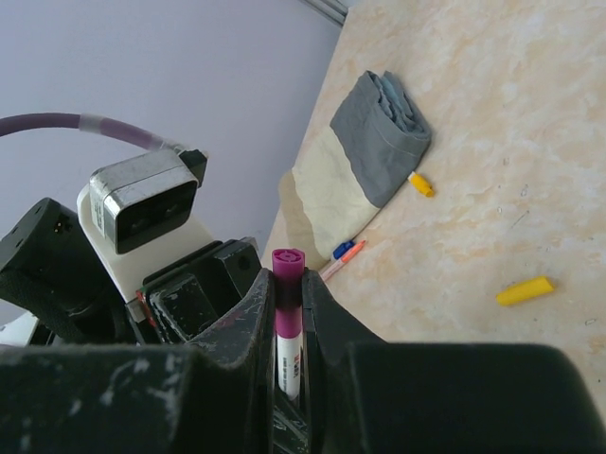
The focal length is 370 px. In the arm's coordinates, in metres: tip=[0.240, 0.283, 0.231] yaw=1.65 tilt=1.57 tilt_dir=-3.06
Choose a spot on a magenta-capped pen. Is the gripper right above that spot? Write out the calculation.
Magenta-capped pen: pixel (287, 260)
Going straight down, the gripper lands at: (573, 377)
Offset right in the image ≈ 0.011 m, after correcting for the viewing angle (in raw pixels, the point is left of the landing spot)
Offset up in the image ≈ 0.000 m
Image right, in the arm's axes = (cos(yaw), sin(yaw)) = (cos(1.65), sin(1.65)) = (-0.079, 0.997)
Image up, in the arm's axes = (-sin(yaw), cos(yaw)) = (-0.997, -0.079)
Move = offset right * image right + offset up * image up = 0.011 * (-0.079, 0.997) + 0.000 * (-0.997, -0.079) = (-0.001, 0.011) m
New position = tip + move = (0.240, 0.283) + (-0.001, 0.011) = (0.239, 0.294) m
Distance to move = sqrt((-0.001)^2 + 0.011^2) = 0.011 m
Lined up (within 0.02 m)? 0.011 < 0.02, so yes
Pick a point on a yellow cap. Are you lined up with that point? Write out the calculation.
Yellow cap: pixel (540, 286)
Going straight down, the gripper lands at: (573, 377)
Offset right in the image ≈ 0.011 m, after correcting for the viewing angle (in raw pixels, the point is left of the landing spot)
Offset up in the image ≈ 0.060 m
Image right, in the arm's axes = (cos(yaw), sin(yaw)) = (cos(1.65), sin(1.65)) = (-0.079, 0.997)
Image up, in the arm's axes = (-sin(yaw), cos(yaw)) = (-0.997, -0.079)
Move = offset right * image right + offset up * image up = 0.011 * (-0.079, 0.997) + 0.060 * (-0.997, -0.079) = (-0.061, 0.006) m
New position = tip + move = (0.240, 0.283) + (-0.061, 0.006) = (0.179, 0.289) m
Distance to move = sqrt((-0.061)^2 + 0.006^2) = 0.061 m
Lined up (within 0.02 m)? 0.061 >= 0.02, so no
